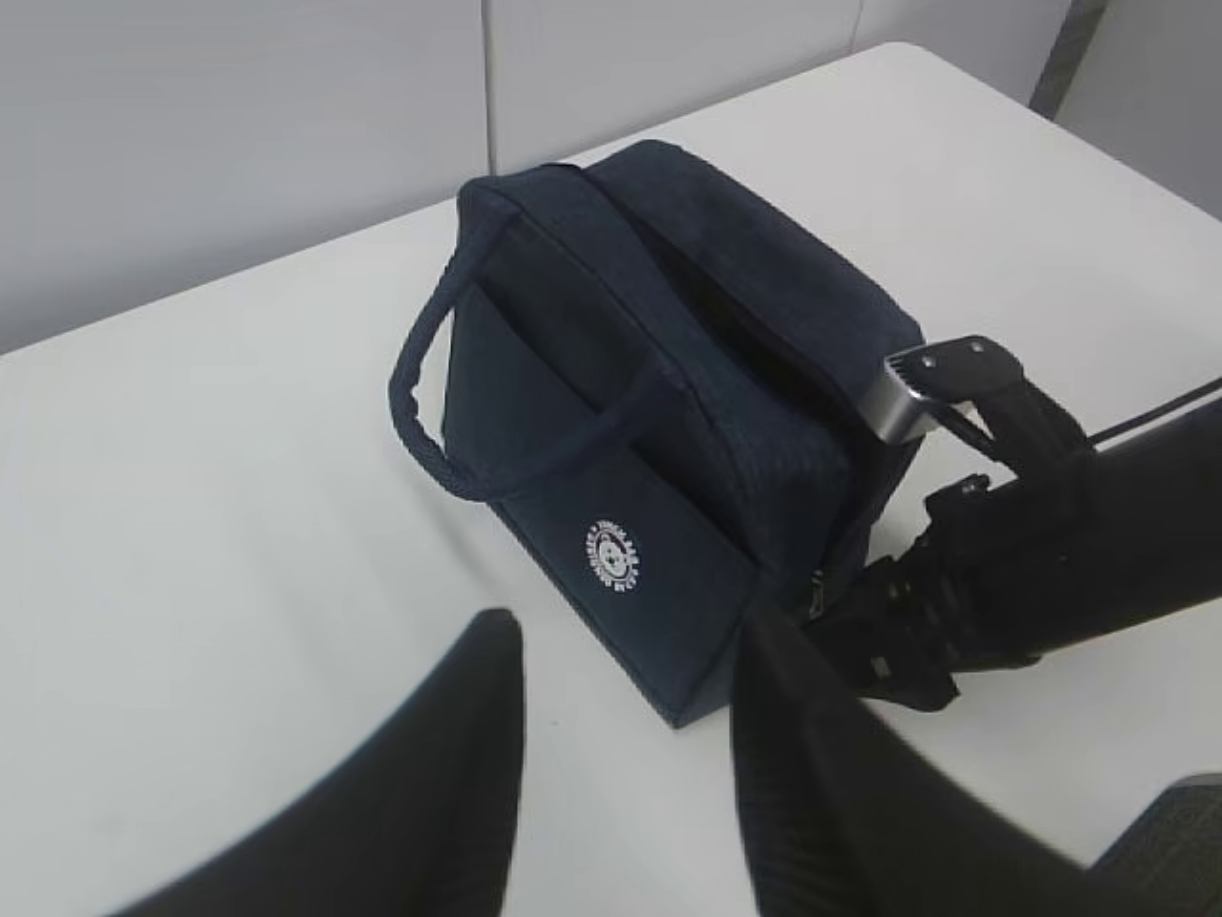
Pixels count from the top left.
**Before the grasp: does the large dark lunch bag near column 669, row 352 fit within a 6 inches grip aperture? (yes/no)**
No.

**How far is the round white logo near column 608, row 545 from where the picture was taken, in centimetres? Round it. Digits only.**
42

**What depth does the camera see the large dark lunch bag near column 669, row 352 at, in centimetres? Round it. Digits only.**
34

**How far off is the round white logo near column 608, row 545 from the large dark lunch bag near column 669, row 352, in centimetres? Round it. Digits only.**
12

